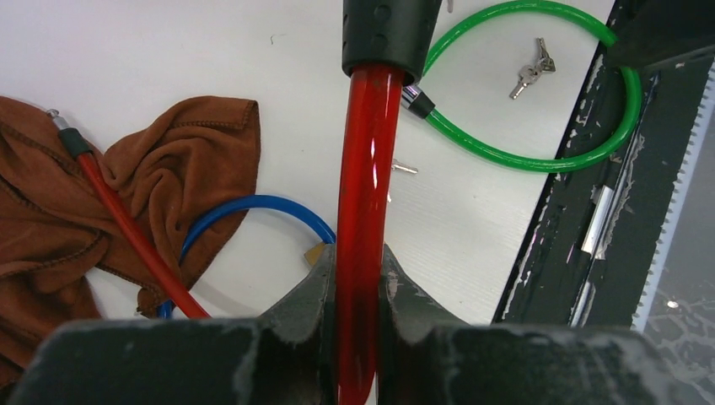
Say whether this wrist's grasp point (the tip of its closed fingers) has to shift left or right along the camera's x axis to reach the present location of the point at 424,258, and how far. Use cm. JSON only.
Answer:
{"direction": "right", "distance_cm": 5.9}

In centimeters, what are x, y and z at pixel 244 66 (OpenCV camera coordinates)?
(-11.9, -13.7, 36.1)

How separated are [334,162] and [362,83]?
0.267 metres

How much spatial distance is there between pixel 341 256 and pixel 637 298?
1.207 feet

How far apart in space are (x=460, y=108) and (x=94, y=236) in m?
0.356

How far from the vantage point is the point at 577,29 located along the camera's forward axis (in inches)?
15.04

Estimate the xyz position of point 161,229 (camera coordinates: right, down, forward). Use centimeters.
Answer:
(-17.1, 2.1, 30.7)

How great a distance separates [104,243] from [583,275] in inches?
17.18

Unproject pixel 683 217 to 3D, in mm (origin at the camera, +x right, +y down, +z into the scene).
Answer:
(315, 13, 355)

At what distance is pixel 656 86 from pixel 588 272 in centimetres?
20.9

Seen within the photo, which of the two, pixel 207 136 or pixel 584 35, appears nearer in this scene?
pixel 207 136

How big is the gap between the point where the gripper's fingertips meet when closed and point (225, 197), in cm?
21.9

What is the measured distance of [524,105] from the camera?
0.367 m

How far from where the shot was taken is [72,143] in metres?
0.318

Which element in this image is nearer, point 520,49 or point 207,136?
point 207,136

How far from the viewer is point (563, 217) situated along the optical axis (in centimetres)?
35.1

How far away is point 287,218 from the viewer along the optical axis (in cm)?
33.9

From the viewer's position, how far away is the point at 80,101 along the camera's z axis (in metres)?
0.348

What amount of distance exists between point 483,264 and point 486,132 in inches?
5.12

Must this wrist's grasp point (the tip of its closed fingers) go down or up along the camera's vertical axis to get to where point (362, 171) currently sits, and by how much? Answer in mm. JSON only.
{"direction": "up", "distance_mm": 26}

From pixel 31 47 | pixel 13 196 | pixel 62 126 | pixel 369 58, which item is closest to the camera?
pixel 369 58

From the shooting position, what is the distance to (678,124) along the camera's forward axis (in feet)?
1.203

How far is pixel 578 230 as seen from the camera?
1.145 feet

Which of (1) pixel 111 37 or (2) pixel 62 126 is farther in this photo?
(1) pixel 111 37

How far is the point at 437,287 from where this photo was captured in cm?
33.6

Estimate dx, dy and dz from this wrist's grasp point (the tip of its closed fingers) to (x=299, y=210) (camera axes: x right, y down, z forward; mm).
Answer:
(-53, -13, 168)

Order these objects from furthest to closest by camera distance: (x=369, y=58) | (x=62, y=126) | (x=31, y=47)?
(x=31, y=47)
(x=62, y=126)
(x=369, y=58)
